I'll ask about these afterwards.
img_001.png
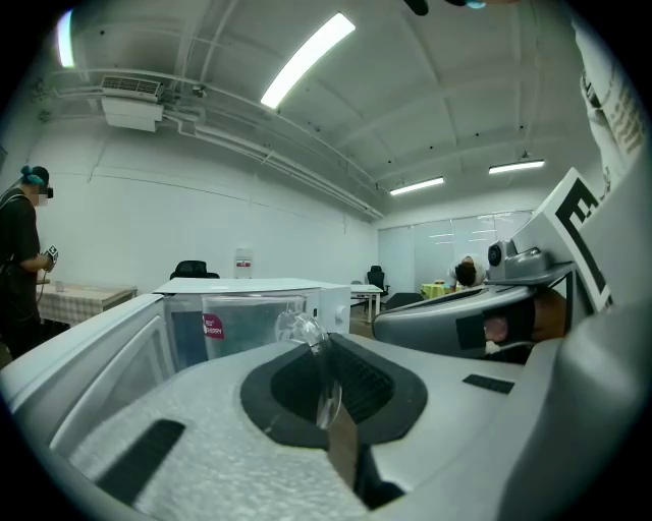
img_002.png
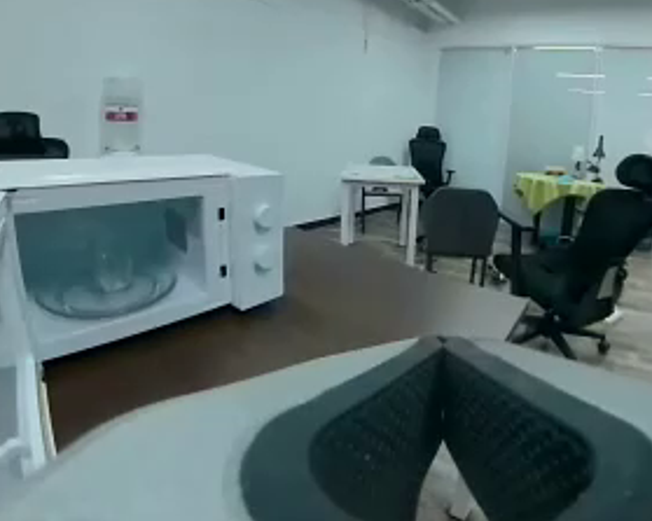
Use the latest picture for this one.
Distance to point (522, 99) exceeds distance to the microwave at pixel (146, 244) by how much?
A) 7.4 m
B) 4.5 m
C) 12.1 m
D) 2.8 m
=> D) 2.8 m
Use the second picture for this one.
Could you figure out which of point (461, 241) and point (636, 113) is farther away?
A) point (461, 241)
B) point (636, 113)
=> B) point (636, 113)
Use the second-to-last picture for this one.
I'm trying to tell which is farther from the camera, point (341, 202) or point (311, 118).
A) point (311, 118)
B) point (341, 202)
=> B) point (341, 202)
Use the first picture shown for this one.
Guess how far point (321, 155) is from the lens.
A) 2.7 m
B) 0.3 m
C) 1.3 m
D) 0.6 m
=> A) 2.7 m
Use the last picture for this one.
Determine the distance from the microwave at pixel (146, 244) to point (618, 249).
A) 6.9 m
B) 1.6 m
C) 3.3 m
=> B) 1.6 m
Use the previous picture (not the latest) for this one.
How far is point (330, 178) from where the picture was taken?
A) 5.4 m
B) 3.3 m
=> B) 3.3 m
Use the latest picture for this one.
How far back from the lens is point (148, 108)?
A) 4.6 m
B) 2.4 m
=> B) 2.4 m
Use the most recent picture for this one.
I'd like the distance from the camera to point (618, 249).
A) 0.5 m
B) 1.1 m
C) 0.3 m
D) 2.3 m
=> B) 1.1 m
